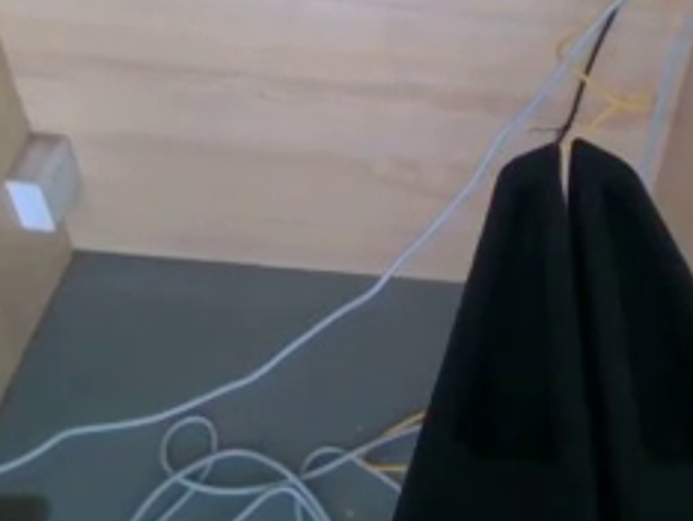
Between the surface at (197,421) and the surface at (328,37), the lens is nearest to the surface at (328,37).
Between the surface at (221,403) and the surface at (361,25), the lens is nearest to the surface at (361,25).
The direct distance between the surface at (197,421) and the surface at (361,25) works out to 495 mm.
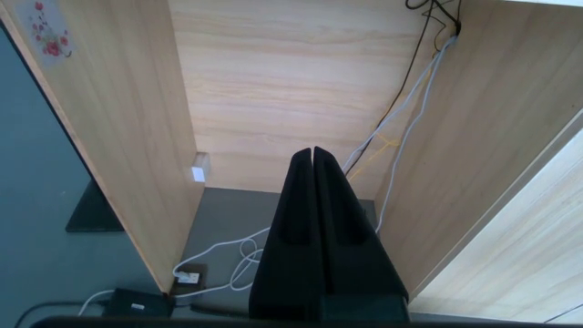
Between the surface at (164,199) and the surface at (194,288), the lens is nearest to the surface at (164,199).
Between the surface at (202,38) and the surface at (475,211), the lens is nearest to the surface at (475,211).
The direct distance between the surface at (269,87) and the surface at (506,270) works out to 792 mm.
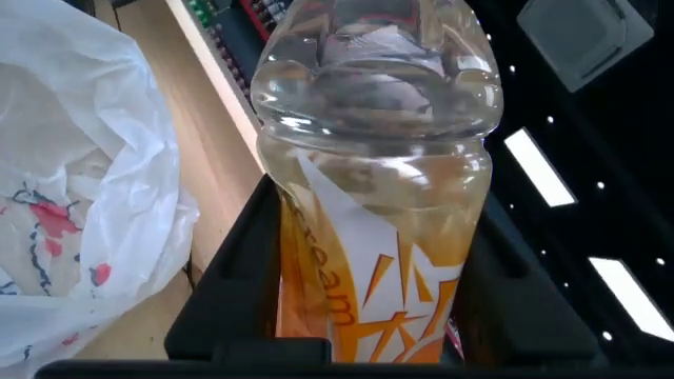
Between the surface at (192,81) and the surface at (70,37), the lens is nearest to the surface at (70,37).
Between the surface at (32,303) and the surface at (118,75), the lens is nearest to the surface at (32,303).
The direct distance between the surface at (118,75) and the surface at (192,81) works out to 232 mm.
